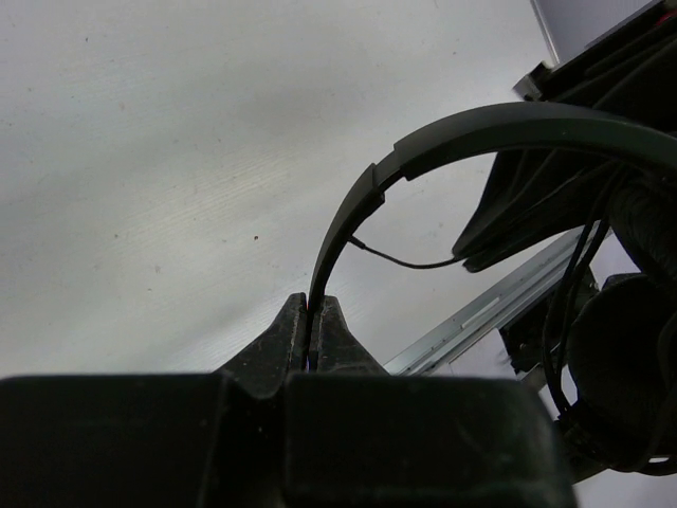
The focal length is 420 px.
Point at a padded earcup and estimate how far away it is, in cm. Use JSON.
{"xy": [617, 328], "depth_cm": 16.6}
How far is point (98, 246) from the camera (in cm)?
35.7
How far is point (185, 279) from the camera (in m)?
0.39
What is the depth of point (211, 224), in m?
0.40
